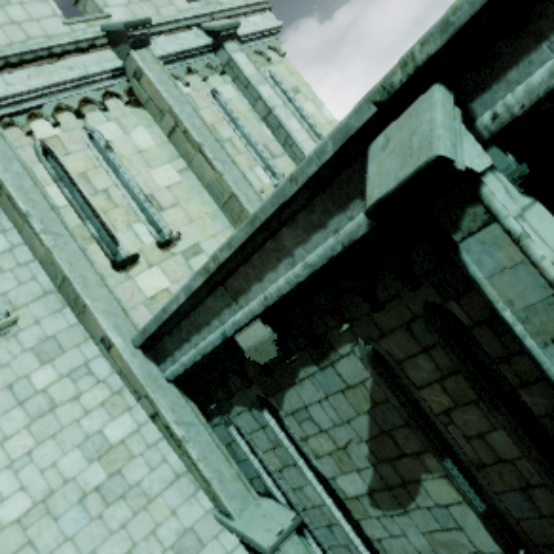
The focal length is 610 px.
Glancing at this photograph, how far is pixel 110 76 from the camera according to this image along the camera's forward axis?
11.1m

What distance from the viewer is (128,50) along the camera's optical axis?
1099 cm

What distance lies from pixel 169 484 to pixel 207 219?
188 inches

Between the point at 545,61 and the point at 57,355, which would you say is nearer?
the point at 545,61

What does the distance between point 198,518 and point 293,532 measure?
4.22 feet

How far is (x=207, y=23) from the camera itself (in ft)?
42.3

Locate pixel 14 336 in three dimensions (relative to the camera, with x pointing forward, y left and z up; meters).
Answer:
(8.16, 3.71, -0.83)

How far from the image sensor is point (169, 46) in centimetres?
1215

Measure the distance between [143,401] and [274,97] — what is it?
7.45 meters

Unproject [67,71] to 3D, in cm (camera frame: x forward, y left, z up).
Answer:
(1045, 378, 370)

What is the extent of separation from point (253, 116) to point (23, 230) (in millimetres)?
5996

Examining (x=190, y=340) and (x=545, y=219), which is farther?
(x=190, y=340)

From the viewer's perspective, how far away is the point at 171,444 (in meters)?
8.49

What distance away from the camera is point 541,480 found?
5.61m

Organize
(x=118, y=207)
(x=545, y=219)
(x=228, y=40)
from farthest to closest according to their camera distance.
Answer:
1. (x=228, y=40)
2. (x=118, y=207)
3. (x=545, y=219)

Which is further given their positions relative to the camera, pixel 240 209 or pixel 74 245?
pixel 240 209

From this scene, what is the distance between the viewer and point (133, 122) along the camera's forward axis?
11.1 m

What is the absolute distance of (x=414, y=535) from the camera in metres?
6.97

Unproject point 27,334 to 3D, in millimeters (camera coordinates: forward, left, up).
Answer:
(8273, 3559, -811)

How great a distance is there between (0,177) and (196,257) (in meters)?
3.48

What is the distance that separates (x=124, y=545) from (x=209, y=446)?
1.68m

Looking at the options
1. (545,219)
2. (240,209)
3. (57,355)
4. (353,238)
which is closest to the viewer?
(545,219)

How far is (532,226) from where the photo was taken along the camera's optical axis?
4.31m
